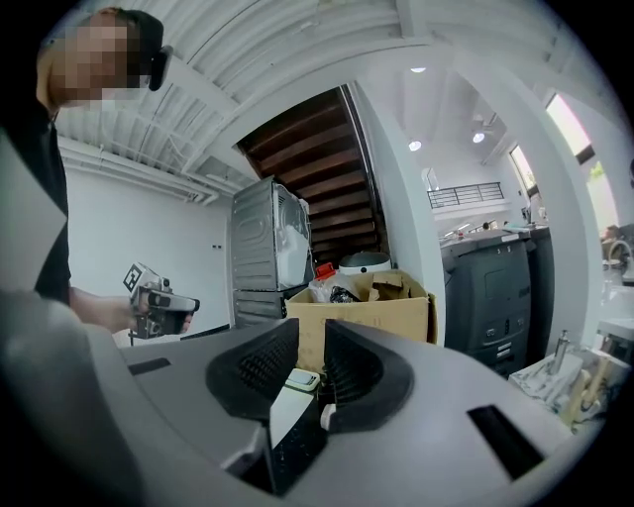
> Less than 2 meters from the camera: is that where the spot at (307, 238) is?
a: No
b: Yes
b
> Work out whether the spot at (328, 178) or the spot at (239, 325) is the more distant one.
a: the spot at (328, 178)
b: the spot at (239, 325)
a
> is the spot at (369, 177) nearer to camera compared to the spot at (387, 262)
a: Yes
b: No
b
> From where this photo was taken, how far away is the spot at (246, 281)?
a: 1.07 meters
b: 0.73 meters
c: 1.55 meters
a
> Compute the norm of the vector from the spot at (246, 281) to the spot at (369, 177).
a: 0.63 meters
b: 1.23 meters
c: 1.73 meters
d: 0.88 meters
c
